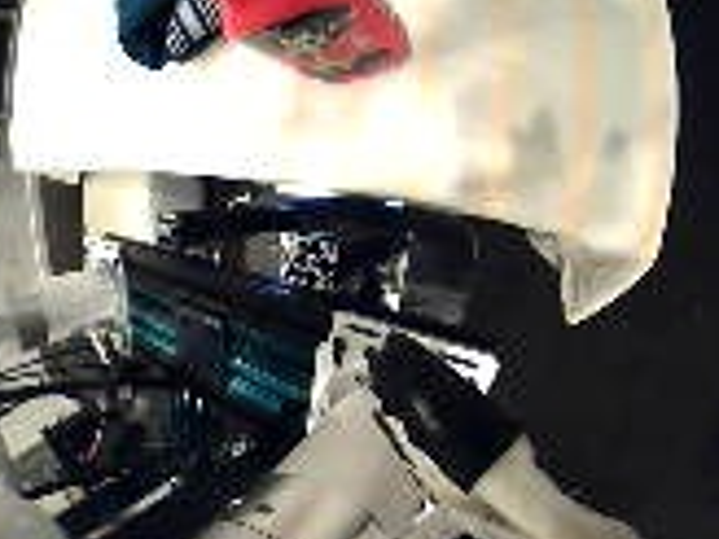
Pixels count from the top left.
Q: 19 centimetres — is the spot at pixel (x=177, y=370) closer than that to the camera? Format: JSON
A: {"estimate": false}
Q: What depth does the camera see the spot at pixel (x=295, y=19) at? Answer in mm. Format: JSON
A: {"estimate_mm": 183}
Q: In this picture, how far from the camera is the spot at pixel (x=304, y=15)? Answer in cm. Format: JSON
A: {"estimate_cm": 18.1}
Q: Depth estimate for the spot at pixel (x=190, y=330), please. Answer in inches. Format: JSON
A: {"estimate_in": 14.9}
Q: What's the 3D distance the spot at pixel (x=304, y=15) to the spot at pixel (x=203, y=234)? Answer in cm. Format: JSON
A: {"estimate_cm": 36.6}
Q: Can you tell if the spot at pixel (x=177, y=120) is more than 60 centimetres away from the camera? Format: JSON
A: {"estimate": false}
